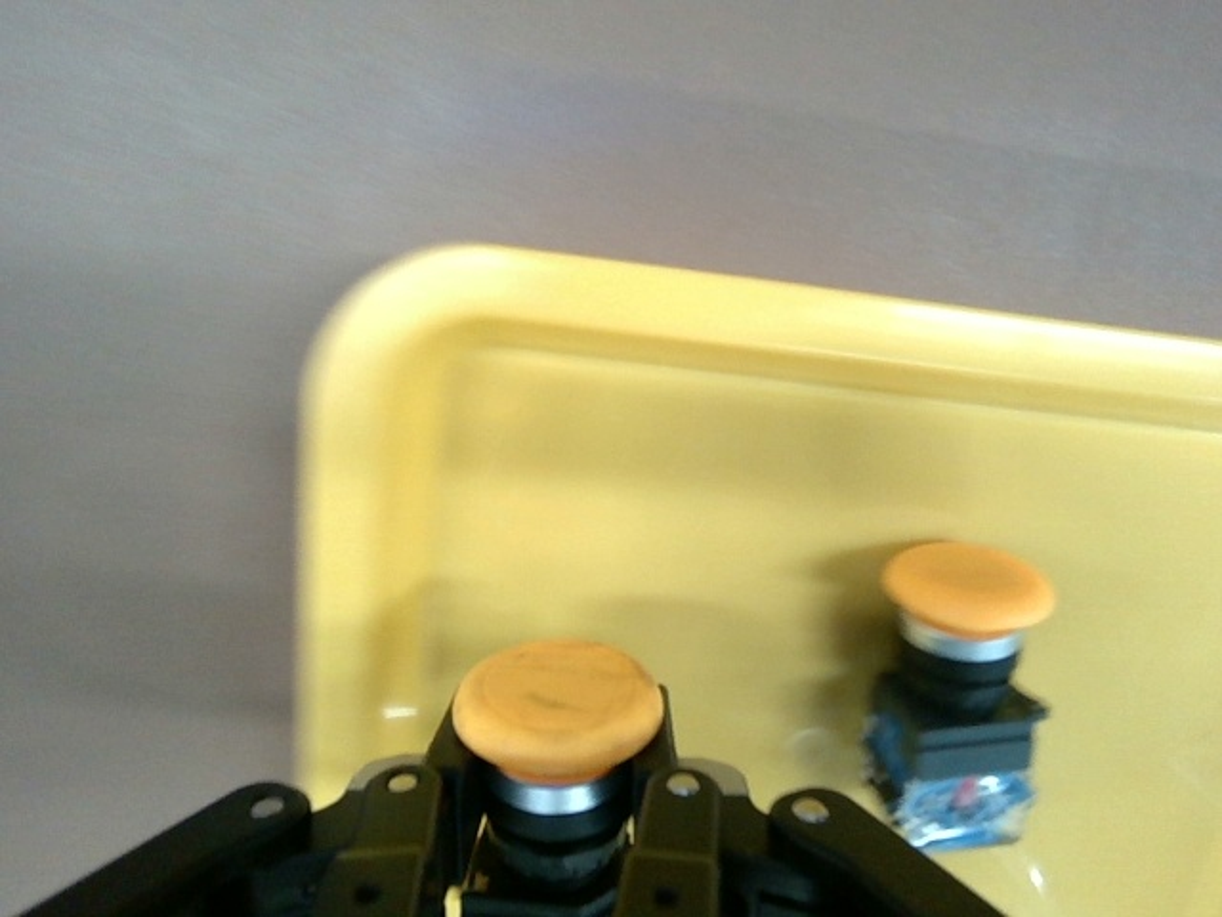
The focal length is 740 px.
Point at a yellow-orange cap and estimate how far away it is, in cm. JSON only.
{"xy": [558, 711], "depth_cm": 13.8}
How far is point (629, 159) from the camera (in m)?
0.174
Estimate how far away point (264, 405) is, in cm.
18.2
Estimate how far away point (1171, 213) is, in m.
0.187
